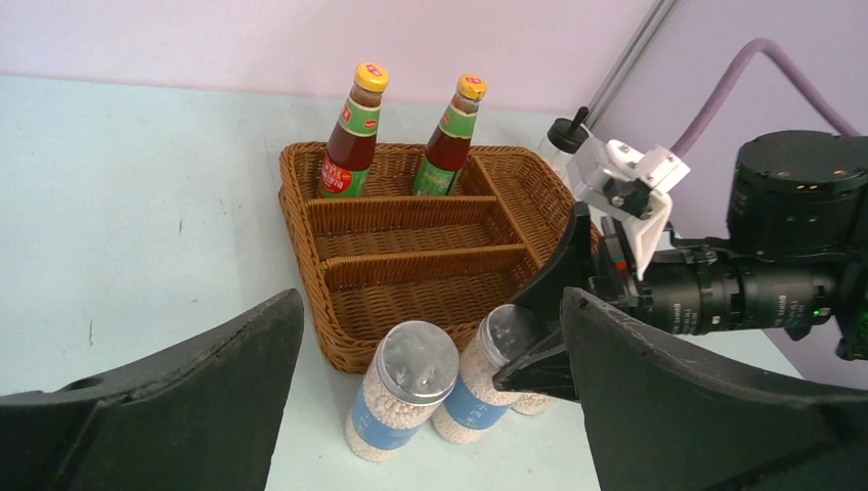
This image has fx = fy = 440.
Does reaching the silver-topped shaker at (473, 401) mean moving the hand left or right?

From what I can see, right.

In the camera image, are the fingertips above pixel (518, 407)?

Yes.

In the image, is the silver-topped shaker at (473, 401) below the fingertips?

Yes.

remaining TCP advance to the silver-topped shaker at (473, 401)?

Still 2.0 inches.

